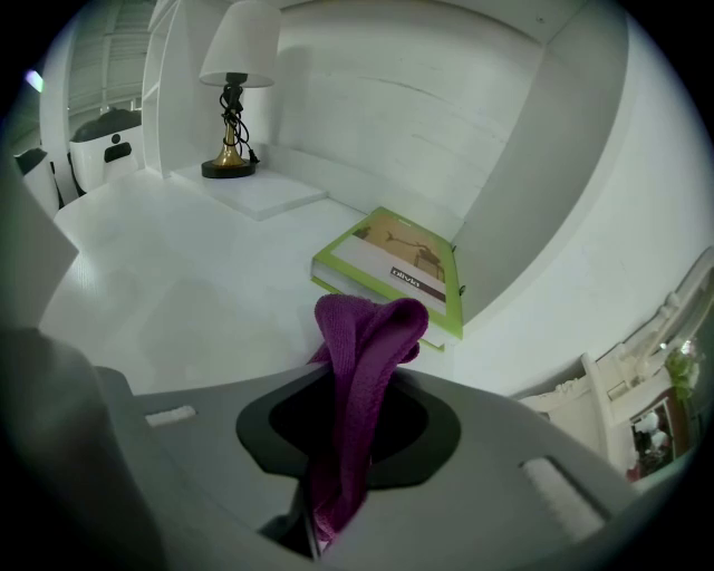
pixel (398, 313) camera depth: 10.3 cm
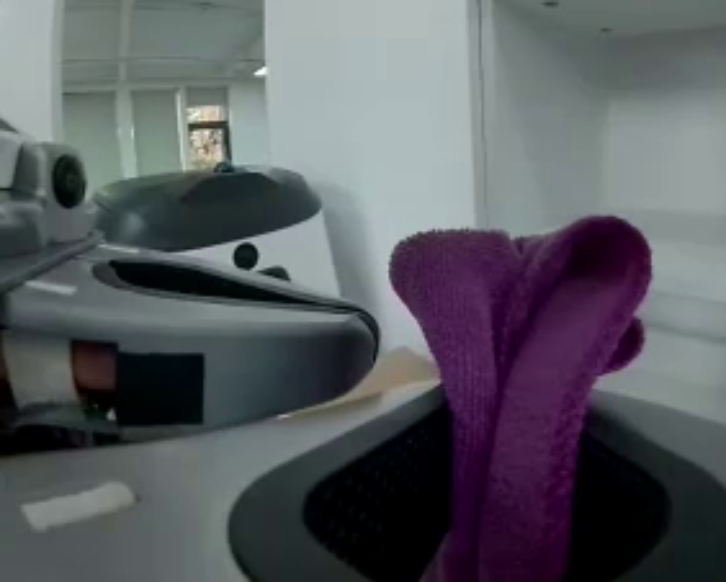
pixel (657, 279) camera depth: 22.8 cm
